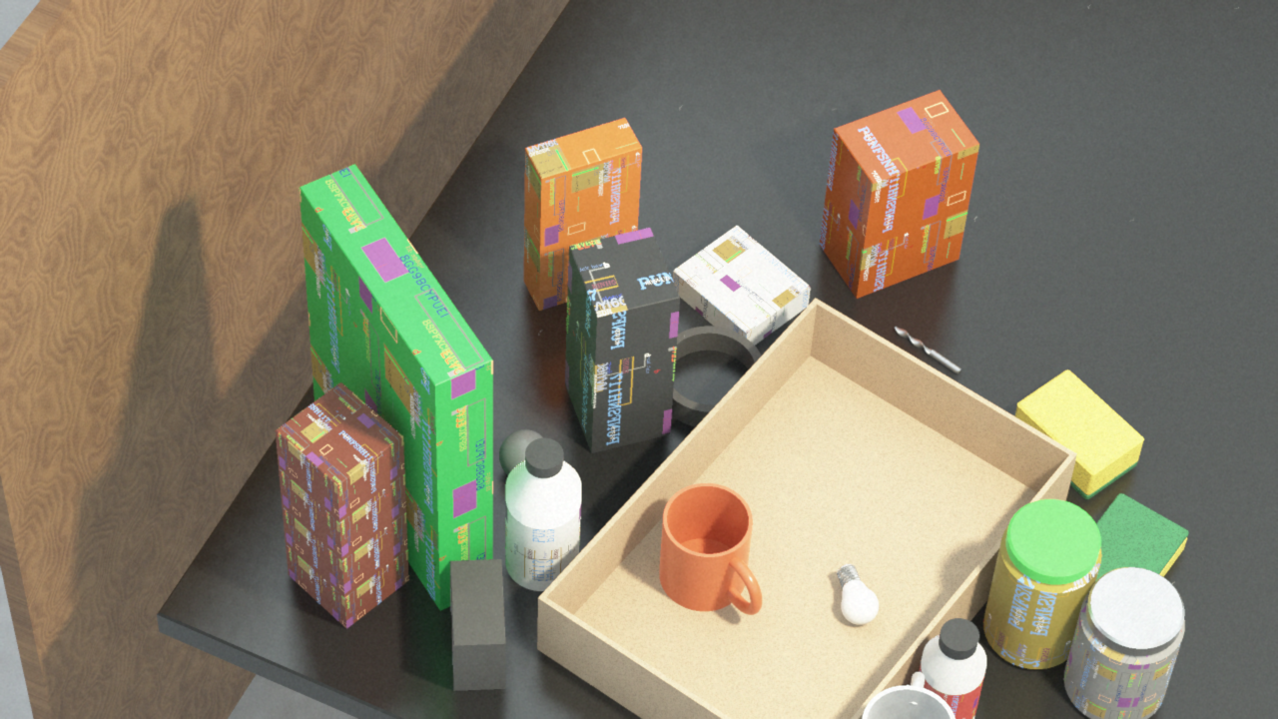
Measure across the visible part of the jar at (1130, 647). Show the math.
Physical span ≈ 7.9 cm
Edges: (1074, 632), (1175, 659)
Apparent span = √((1175 - 1074)² + (659 - 632)²) = 105 px
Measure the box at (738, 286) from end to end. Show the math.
Physical span ≈ 9.7 cm
Edges: (698, 253), (782, 323)
Apparent span = √((782 - 698)² + (323 - 253)²) = 109 px
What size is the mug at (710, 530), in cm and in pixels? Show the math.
Physical span ≈ 10.2 cm
Edges: (710, 483), (710, 610)
Apparent span = 610 - 483 = 127 px
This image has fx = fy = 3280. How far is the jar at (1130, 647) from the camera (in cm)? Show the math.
Depth = focal length × physical span / apparent span = 3280 × 7.9 / 105 = 246.8 cm
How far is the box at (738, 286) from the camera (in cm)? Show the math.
Depth = focal length × physical span / apparent span = 3280 × 9.7 / 109 = 291.9 cm
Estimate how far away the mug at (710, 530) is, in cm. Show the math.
Depth = focal length × physical span / apparent span = 3280 × 10.2 / 127 = 263.4 cm
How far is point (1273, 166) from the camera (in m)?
2.964
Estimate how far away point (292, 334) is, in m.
3.058
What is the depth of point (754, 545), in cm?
269.1
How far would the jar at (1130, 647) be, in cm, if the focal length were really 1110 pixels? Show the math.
Depth = focal length × physical span / apparent span = 1110 × 7.9 / 105 = 83.5 cm
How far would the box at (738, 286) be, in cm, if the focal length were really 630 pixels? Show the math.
Depth = focal length × physical span / apparent span = 630 × 9.7 / 109 = 56.1 cm
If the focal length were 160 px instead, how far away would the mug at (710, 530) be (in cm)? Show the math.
Depth = focal length × physical span / apparent span = 160 × 10.2 / 127 = 12.9 cm
